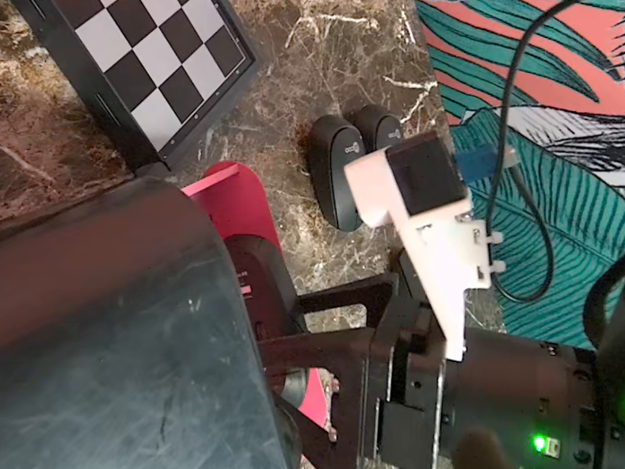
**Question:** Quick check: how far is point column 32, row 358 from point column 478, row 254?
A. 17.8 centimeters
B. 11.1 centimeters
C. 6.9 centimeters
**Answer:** A.

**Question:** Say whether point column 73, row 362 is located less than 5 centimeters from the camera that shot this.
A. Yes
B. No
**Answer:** B.

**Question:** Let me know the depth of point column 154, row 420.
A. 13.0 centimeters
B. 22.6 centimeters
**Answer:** A.

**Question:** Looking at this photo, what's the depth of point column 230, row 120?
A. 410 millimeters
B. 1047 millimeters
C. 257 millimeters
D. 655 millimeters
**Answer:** A.

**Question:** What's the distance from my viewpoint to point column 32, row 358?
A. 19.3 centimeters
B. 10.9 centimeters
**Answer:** B.

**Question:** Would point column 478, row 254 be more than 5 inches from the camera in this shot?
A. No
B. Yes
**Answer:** B.

